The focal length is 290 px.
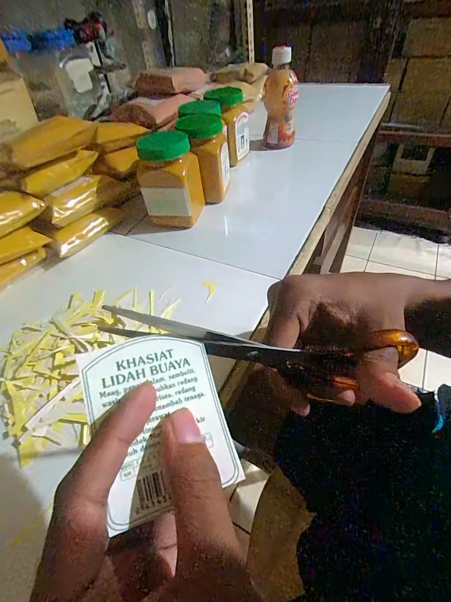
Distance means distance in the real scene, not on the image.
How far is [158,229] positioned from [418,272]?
1.356 meters

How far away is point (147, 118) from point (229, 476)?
0.560 m

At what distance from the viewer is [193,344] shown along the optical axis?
0.477ft

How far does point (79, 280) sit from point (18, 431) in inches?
8.09

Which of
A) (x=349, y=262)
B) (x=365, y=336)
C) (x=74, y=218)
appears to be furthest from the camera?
(x=349, y=262)

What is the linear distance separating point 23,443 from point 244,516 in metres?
0.737

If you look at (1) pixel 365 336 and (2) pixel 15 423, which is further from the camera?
(2) pixel 15 423

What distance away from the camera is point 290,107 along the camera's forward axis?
1.689ft

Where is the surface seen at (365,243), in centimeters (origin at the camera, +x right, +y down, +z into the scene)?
(72.5, -29.6, 151.4)

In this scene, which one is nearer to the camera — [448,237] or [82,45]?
[82,45]

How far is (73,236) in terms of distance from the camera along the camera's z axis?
1.209 ft

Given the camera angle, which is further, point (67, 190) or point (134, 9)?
point (134, 9)

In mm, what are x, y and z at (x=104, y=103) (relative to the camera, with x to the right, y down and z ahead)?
(-250, -406, 601)

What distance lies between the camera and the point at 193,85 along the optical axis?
546 millimetres

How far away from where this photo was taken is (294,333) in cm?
18.4

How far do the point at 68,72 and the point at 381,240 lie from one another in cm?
144.7

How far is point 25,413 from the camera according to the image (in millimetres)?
236

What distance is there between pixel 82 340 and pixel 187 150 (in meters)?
0.267

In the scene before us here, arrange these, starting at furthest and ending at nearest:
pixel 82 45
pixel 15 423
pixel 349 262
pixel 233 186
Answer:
pixel 349 262 → pixel 82 45 → pixel 233 186 → pixel 15 423

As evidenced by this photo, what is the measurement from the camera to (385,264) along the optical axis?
4.541 ft

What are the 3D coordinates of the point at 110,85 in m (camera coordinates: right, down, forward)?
(-0.356, -0.668, 0.905)

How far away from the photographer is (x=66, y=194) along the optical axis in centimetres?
36.8

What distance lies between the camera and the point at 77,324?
29.1cm
